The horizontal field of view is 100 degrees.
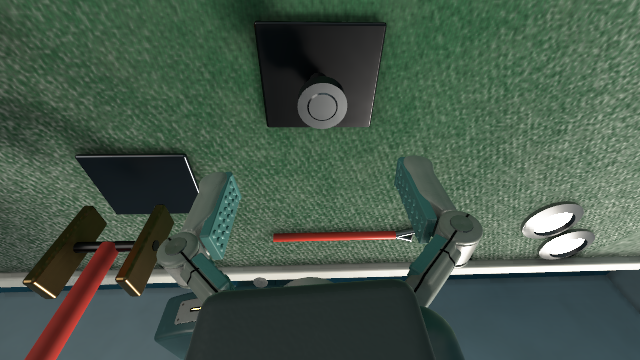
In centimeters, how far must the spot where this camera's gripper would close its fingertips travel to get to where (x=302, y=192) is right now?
20.9

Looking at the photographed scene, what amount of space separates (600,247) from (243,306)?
0.621 meters

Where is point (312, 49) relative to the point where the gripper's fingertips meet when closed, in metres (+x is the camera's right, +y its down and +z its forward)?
(-0.004, -0.101, 0.092)

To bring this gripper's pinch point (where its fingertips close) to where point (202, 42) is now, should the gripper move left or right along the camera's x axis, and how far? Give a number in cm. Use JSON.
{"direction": "left", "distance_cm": 9.0}

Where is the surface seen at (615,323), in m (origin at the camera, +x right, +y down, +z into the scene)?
(2.088, 1.014, 1.910)

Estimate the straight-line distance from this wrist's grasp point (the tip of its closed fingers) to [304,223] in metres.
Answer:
0.255

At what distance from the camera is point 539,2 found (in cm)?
20.3

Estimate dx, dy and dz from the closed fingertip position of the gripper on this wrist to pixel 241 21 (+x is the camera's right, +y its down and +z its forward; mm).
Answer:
(-57, -118, 84)

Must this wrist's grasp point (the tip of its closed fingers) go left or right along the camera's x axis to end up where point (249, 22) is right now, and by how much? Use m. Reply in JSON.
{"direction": "left", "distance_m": 0.051}

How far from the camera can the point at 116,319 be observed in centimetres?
186.7

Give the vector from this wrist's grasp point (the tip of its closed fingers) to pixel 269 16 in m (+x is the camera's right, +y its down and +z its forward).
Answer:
(-0.036, -0.121, 0.082)

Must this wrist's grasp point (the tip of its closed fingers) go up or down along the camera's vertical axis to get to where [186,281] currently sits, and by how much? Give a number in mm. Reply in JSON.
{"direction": "down", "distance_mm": 33}

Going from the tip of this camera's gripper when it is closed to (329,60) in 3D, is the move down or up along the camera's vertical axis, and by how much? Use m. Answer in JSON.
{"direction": "up", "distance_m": 0.095}

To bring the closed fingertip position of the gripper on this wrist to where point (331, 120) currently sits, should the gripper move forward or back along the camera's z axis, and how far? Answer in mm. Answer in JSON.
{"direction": "forward", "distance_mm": 83}

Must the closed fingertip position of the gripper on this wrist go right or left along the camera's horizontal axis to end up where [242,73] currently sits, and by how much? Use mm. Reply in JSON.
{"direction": "left", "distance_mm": 64}

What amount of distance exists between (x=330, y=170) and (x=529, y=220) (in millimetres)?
294

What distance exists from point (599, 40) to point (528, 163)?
0.427 ft

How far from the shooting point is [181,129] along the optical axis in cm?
26.3

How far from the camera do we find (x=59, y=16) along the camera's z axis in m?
0.197

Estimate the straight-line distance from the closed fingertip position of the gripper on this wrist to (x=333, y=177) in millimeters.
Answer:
194
